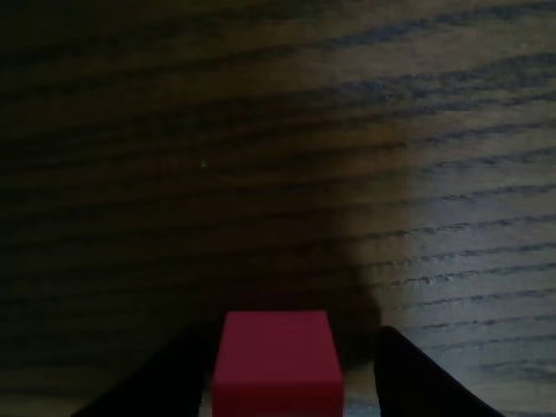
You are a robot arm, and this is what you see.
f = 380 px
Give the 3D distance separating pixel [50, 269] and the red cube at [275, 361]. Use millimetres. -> approx. 61 mm
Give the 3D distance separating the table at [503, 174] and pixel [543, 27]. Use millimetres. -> approx. 34 mm
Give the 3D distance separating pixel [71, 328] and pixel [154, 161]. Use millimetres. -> approx. 51 mm
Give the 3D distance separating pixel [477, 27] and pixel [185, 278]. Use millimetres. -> approx. 90 mm
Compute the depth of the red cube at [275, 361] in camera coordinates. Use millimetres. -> approx. 78 mm
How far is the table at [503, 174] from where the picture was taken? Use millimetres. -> approx. 91 mm
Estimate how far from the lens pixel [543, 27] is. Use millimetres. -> approx. 82 mm
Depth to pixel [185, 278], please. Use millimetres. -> approx. 95 mm
